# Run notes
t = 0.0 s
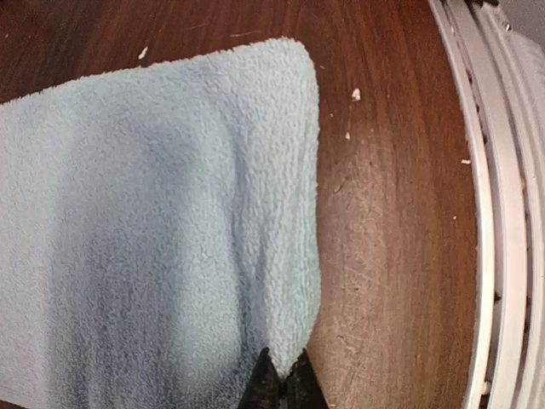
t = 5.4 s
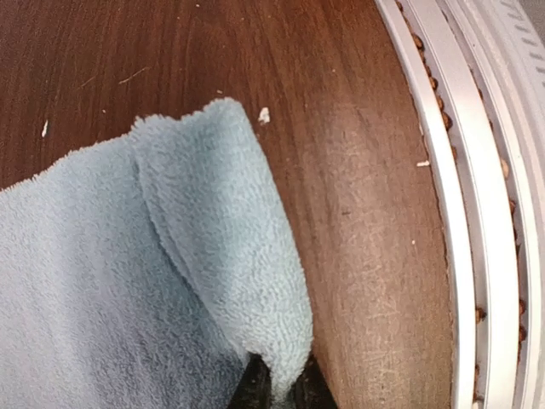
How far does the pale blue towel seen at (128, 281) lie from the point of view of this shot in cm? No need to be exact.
Approx. 9 centimetres.
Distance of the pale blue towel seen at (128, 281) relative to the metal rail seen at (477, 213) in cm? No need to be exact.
Approx. 14 centimetres.
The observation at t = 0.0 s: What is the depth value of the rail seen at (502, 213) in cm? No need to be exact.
Approx. 13 centimetres.
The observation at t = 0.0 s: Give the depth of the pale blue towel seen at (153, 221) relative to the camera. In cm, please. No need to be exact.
Approx. 10 centimetres.
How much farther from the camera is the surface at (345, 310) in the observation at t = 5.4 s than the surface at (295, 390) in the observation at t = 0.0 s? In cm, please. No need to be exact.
4 centimetres.
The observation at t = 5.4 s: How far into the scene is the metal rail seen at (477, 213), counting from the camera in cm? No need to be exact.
Approx. 11 centimetres.
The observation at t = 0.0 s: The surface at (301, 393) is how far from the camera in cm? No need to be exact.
Approx. 6 centimetres.
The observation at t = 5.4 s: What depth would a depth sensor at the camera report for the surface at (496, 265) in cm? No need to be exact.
Approx. 10 centimetres.
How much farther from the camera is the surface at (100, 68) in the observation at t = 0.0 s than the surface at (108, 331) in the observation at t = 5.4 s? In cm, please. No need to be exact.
4 centimetres.
